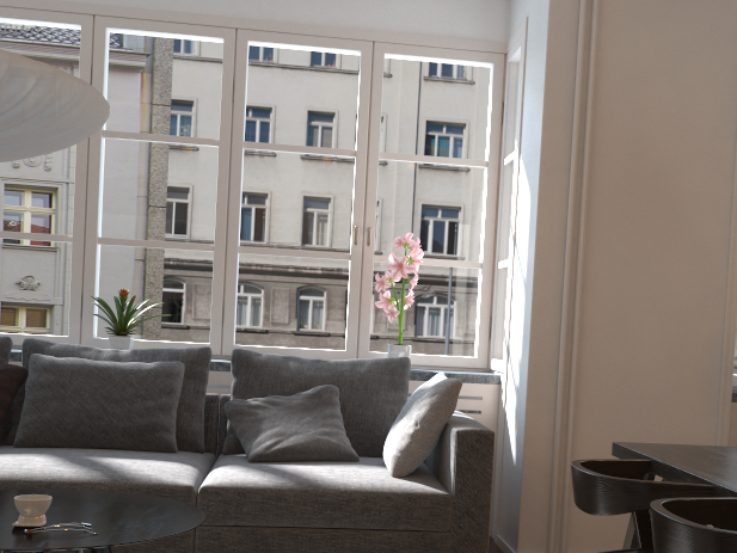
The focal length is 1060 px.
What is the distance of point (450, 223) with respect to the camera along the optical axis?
192 ft

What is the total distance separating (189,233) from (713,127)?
2263 inches

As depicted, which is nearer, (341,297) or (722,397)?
(722,397)

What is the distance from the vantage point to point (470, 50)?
5.58 metres

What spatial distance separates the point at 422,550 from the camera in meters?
3.94

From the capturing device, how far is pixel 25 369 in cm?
472

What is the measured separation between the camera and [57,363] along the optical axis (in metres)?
4.66

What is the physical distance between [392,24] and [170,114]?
56.4 m

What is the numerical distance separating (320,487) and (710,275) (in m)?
2.01

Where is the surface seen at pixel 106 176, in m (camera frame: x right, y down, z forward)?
(-14.37, -5.45, 60.55)

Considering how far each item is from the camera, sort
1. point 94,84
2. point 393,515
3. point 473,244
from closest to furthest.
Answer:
point 393,515
point 94,84
point 473,244

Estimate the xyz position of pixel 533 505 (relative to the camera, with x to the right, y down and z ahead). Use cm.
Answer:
(72, 101, 455)

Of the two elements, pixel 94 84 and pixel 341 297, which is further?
pixel 341 297

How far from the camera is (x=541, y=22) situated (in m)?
4.78

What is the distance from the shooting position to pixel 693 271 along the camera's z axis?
4637 mm

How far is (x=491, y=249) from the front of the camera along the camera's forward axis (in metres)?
5.54

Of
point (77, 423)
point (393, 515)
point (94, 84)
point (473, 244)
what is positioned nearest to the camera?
point (393, 515)

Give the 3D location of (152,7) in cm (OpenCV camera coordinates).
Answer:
(-106, -132, 549)

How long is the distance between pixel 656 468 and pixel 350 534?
1.34 meters

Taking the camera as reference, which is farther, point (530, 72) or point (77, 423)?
point (530, 72)

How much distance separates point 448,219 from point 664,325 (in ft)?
178

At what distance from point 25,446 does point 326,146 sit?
56.3 meters

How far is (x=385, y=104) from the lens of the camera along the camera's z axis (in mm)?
59775
